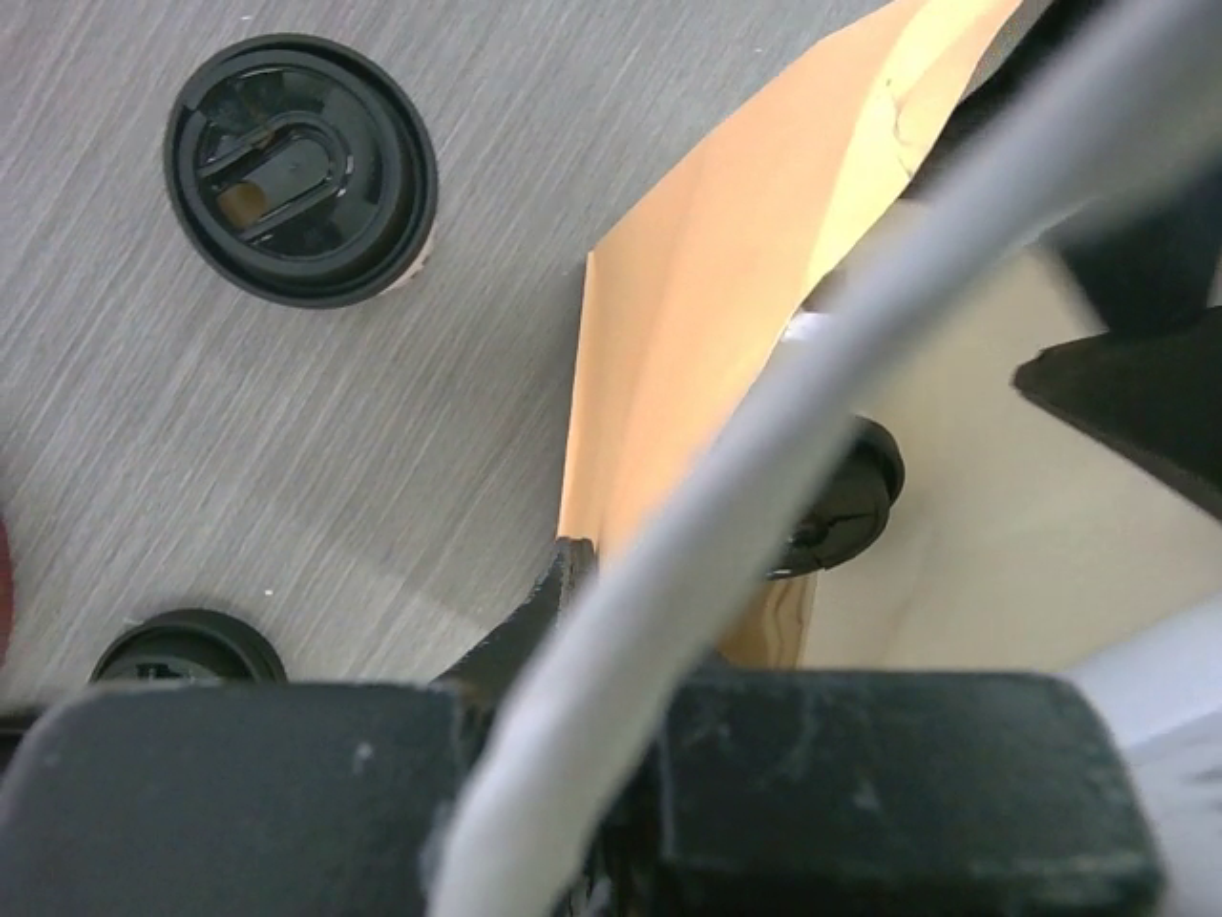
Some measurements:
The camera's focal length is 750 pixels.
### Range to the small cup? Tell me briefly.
The camera is 241 millimetres from the small cup.

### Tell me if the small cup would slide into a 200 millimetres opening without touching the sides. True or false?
True

